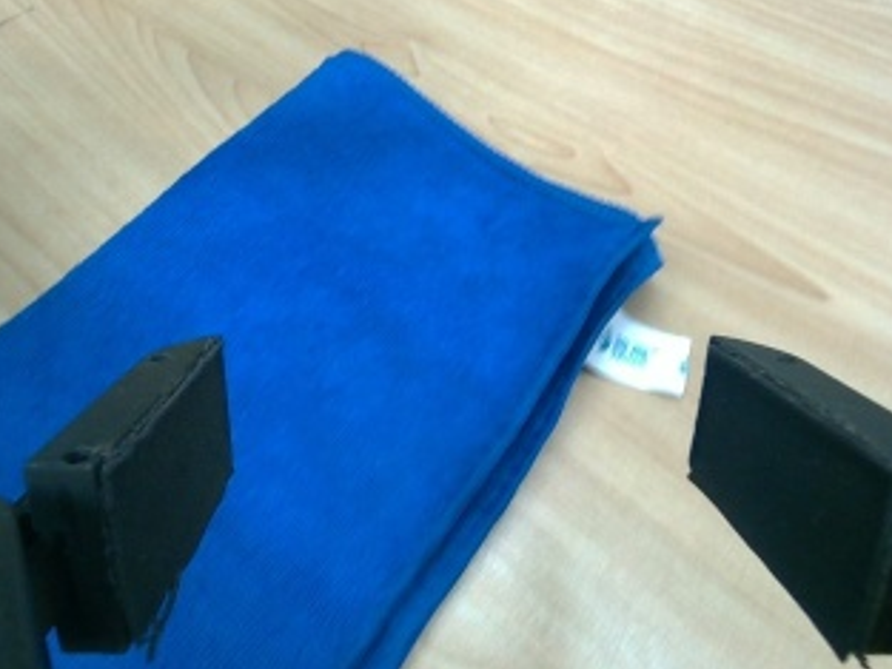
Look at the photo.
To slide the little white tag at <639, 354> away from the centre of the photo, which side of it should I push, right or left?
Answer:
Left
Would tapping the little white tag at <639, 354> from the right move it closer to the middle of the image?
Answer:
Yes
